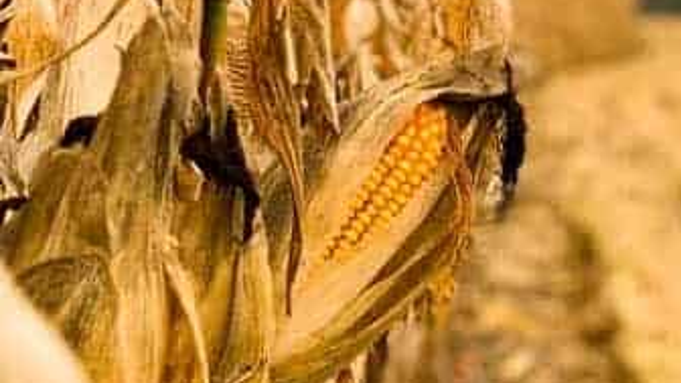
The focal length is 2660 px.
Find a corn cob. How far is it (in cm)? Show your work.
Pixel: (394, 181)
Endpoints: (333, 260), (442, 108)
Size in the image = sqrt((442 - 333)^2 + (260 - 108)^2) = 187 px
Actual size ≈ 11.4 cm
Depth = focal length * actual size / size in the image = 2660 * 11.4 / 187 = 162.2 cm
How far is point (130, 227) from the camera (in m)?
1.571
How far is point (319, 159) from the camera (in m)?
1.622
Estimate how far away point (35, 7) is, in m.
1.616
